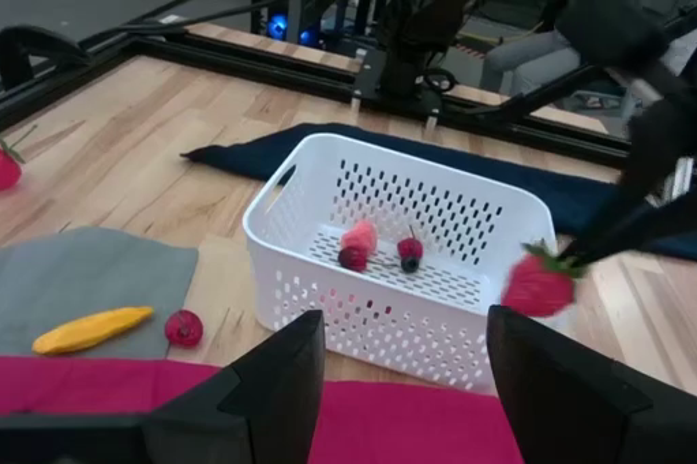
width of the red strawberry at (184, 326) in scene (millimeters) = 23
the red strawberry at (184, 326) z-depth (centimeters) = 27.9
